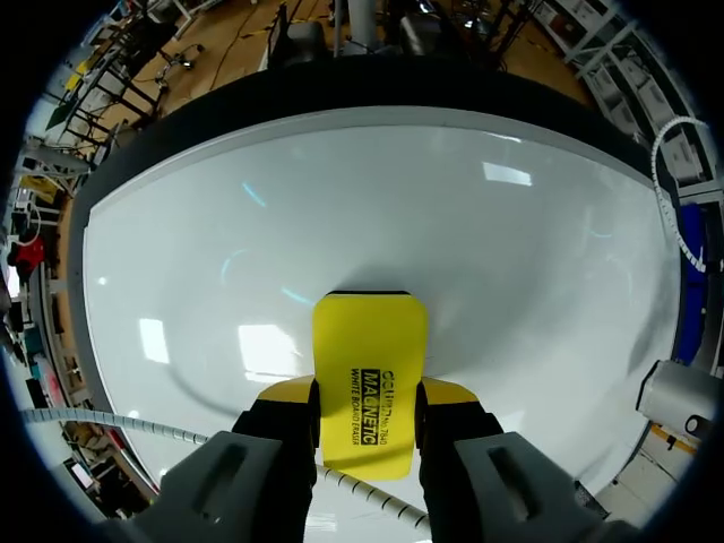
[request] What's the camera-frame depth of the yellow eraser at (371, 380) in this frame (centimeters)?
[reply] ~9.2 cm
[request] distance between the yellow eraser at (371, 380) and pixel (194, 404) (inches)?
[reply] ~6.1 in
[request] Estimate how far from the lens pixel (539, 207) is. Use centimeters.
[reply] ~12.0 cm
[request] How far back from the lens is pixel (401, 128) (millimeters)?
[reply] ~121 mm
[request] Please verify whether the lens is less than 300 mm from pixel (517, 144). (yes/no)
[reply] Yes
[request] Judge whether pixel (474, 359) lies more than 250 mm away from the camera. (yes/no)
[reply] No
